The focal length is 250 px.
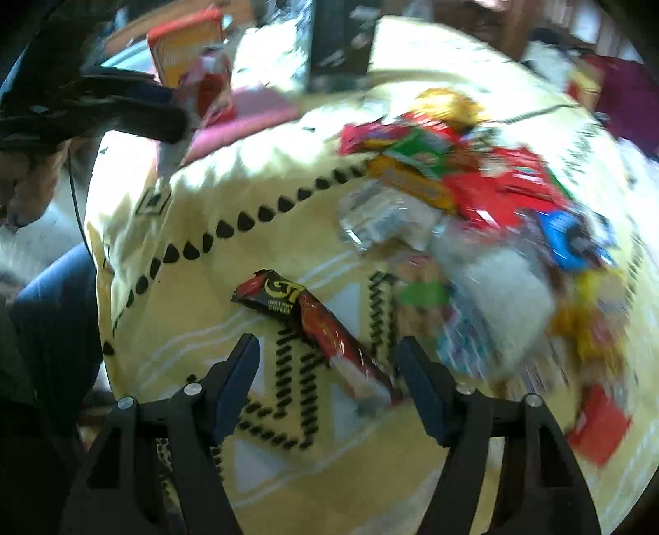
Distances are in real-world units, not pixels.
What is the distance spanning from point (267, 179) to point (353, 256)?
0.112 metres

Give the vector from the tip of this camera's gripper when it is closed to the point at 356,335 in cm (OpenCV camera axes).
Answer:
(1.6, 0.2, 2.7)

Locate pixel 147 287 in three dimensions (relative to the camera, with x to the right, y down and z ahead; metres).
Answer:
(-0.145, 0.011, 0.164)

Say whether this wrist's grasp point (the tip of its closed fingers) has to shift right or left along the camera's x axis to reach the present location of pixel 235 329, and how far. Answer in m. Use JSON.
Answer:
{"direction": "left", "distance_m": 0.062}

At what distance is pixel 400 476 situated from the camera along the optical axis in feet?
0.368

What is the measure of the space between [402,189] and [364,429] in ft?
0.577

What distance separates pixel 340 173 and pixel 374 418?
0.654 feet

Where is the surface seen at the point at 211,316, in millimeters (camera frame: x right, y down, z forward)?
(-81, 29, 158)

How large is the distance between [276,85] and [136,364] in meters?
0.396

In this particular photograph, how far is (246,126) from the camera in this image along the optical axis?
0.252 m

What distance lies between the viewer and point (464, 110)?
0.708 feet

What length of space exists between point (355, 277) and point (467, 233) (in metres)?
0.083

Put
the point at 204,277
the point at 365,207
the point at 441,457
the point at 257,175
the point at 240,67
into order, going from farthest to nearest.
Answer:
the point at 240,67 → the point at 257,175 → the point at 365,207 → the point at 204,277 → the point at 441,457

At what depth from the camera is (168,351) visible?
141mm

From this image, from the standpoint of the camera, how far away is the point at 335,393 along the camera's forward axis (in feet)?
0.455

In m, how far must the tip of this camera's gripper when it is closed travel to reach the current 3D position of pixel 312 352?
0.026

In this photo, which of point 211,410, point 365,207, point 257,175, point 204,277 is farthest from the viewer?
point 257,175

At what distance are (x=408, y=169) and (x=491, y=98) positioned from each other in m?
0.361

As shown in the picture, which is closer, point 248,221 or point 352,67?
point 248,221

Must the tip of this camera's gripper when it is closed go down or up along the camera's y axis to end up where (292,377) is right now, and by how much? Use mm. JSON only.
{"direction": "down", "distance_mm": 26}

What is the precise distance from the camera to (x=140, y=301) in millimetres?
160

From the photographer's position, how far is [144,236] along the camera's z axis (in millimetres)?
190

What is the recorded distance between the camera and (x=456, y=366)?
13.5cm

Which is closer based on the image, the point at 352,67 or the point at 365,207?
the point at 365,207

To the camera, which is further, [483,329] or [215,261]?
[215,261]

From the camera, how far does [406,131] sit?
0.192 m

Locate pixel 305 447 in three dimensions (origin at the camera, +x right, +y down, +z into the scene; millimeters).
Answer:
(-14, 100, 121)
